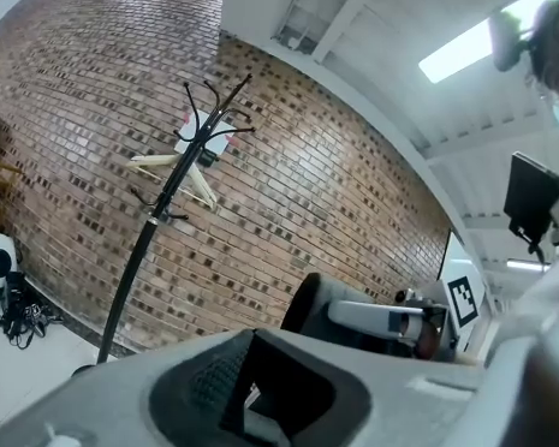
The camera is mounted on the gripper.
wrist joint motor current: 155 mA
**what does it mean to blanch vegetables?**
boil briefly, then chill in ice water

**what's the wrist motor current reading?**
The wrist joint motor current reads 155 mA.

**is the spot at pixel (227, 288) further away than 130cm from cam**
no

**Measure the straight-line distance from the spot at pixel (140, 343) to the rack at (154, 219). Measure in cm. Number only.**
86.7

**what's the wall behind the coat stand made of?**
It's a brick wall in mixed brown and tan tones.

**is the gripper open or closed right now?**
can't tell for sure from this view

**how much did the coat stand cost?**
can't tell from a photo

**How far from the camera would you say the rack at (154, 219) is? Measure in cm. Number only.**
62.9

